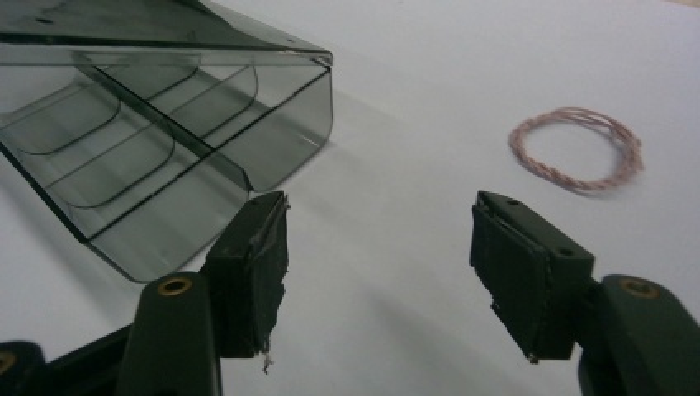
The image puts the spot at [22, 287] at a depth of sixteen centimetres.
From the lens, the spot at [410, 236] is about sixteen centimetres away.
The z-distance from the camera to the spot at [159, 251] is sixteen centimetres.
